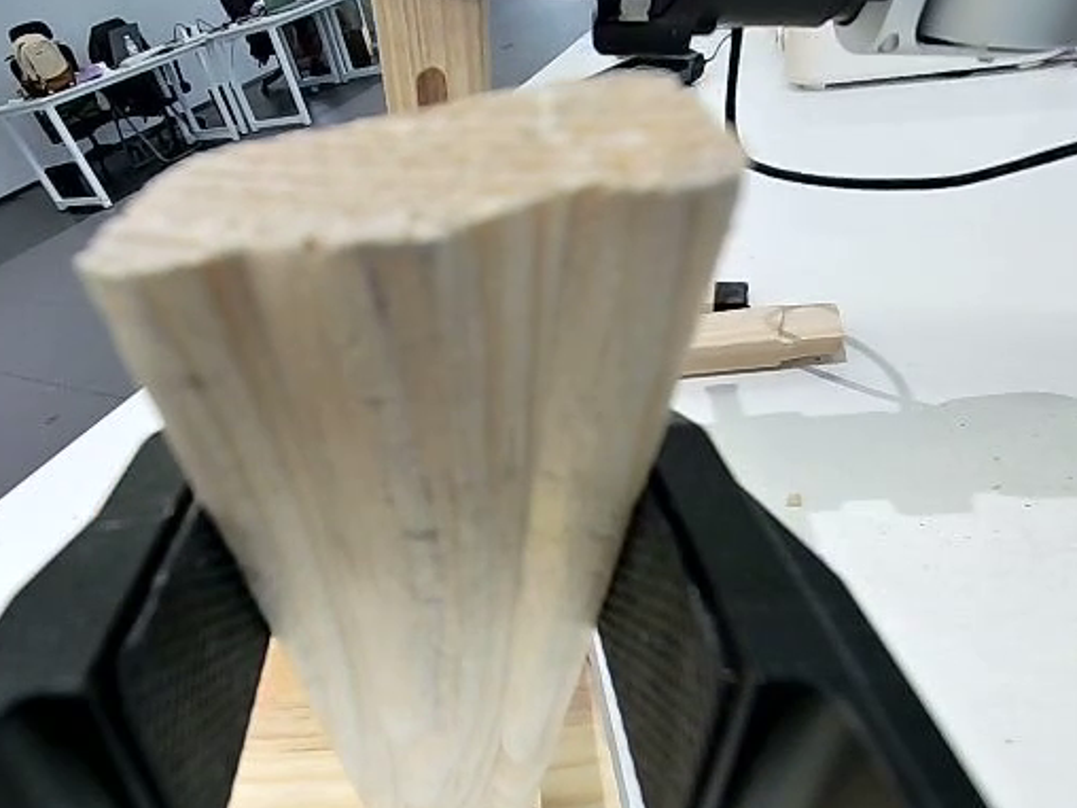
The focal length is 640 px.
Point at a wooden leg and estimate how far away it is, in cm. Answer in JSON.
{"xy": [435, 490], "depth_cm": 6.1}
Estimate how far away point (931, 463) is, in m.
0.28
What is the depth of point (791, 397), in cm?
33.6
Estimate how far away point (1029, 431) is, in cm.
28.2
